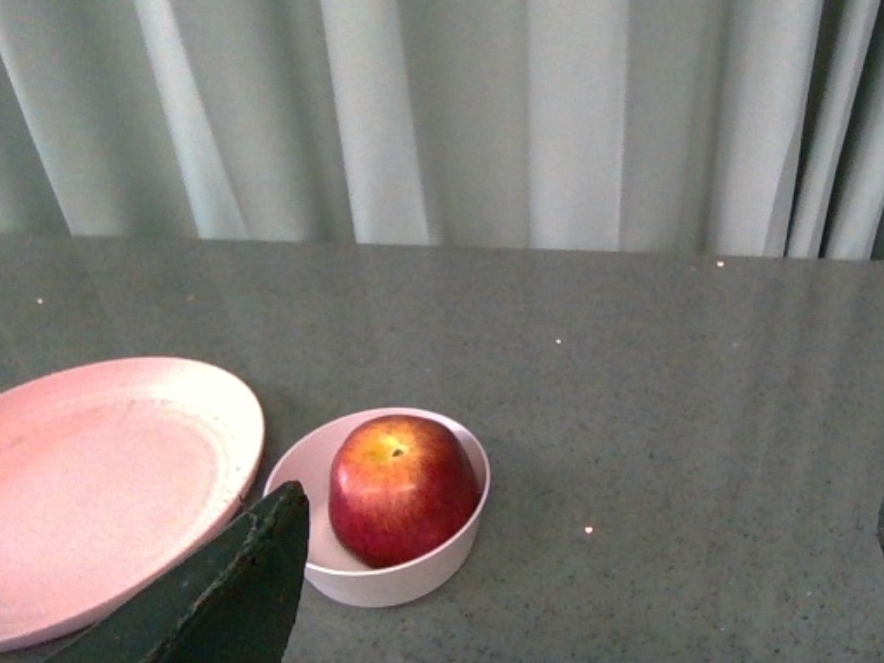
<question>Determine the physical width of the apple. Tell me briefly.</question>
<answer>In reality, the apple is 76mm wide.</answer>
